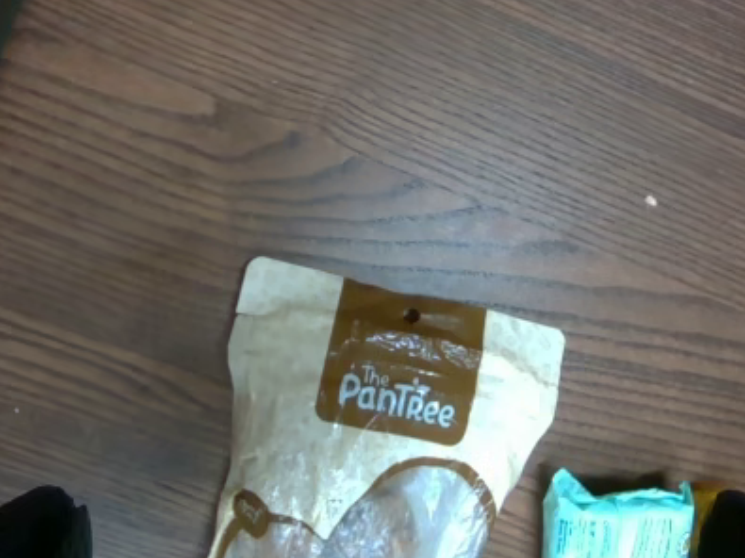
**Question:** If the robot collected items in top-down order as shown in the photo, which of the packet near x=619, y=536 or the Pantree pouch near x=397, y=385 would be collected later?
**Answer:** the packet

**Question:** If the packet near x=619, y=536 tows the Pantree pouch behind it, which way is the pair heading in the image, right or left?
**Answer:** right

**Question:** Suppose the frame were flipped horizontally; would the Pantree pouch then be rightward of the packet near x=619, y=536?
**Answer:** yes

